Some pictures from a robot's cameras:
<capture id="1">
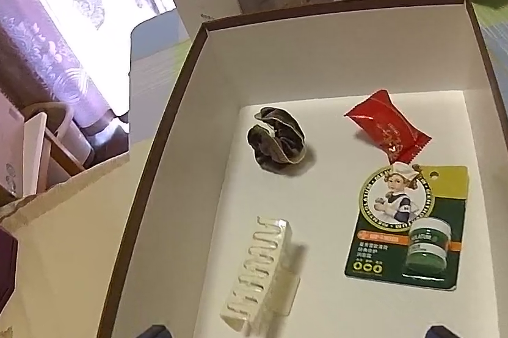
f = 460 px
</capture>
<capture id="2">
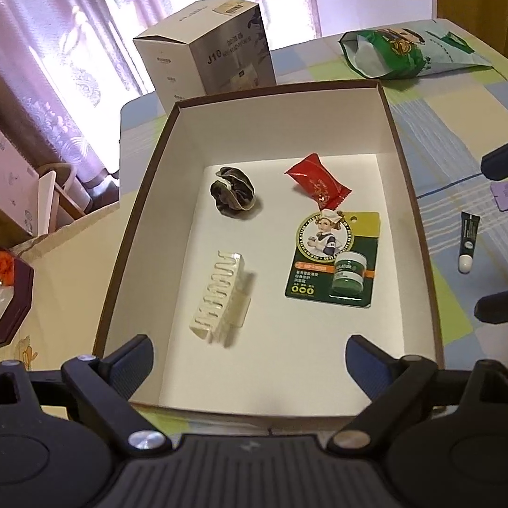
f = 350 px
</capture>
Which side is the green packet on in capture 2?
Right.
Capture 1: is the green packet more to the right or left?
Right.
